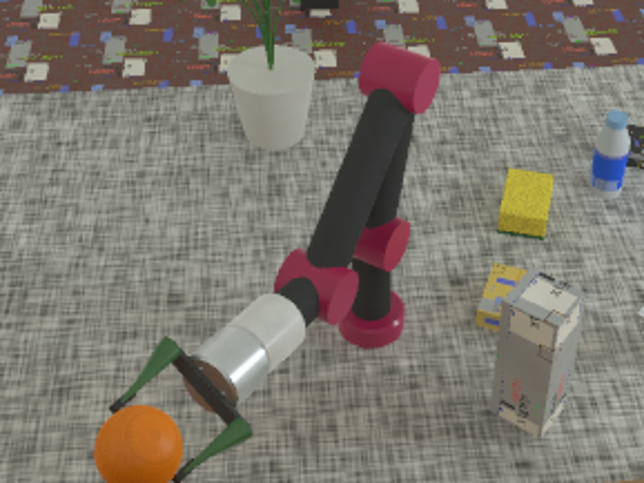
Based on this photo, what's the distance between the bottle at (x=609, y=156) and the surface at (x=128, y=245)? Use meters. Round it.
0.7 m.

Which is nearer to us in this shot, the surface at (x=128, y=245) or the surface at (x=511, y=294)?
The surface at (x=511, y=294).

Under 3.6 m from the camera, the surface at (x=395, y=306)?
Yes.

